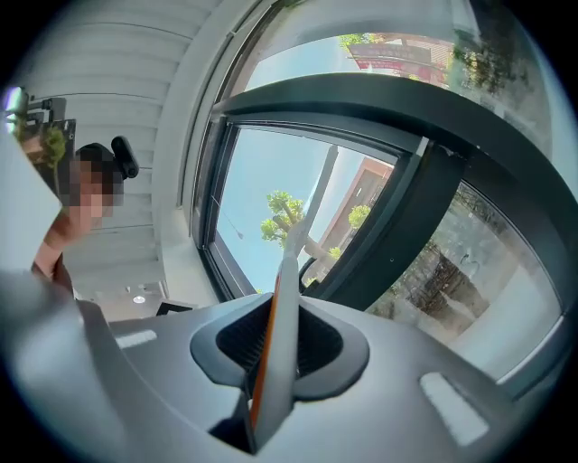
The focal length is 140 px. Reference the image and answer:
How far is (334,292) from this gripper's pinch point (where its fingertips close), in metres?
0.207

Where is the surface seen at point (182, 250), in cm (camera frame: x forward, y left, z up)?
(83.2, 73.6, -16.3)

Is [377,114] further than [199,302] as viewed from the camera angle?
No

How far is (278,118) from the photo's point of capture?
32.8 cm

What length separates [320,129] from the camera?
0.891 feet

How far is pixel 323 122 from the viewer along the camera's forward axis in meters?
0.242

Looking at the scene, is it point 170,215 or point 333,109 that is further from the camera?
point 170,215

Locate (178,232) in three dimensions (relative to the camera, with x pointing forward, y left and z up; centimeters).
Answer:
(94.7, 88.0, -3.9)

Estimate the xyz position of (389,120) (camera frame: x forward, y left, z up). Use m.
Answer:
(0.155, -0.167, 0.173)

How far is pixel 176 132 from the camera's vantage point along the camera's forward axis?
87.2 centimetres

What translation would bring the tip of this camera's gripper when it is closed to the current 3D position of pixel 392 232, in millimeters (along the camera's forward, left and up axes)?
(85, -181, 45)

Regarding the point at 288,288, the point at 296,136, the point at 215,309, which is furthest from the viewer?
the point at 296,136

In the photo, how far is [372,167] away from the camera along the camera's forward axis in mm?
264

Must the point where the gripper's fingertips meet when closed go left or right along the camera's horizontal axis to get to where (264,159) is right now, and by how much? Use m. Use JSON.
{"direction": "left", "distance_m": 0.084}

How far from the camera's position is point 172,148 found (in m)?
0.933

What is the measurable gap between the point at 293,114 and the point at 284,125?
55 millimetres

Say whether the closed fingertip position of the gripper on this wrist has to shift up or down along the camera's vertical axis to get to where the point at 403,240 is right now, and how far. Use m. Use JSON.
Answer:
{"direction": "up", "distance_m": 0.032}

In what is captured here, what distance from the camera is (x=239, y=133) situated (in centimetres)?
61.7

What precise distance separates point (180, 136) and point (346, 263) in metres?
1.537

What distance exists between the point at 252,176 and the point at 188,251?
72.2 centimetres

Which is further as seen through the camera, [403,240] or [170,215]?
[170,215]

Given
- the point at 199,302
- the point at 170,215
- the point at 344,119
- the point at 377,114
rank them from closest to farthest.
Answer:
the point at 377,114, the point at 344,119, the point at 199,302, the point at 170,215

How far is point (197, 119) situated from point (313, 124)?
1.201m

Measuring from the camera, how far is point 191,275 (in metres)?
0.712

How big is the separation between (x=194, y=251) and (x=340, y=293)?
0.987 meters

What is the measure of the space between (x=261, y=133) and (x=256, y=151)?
82 millimetres

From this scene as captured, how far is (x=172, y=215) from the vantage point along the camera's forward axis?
107.8 cm
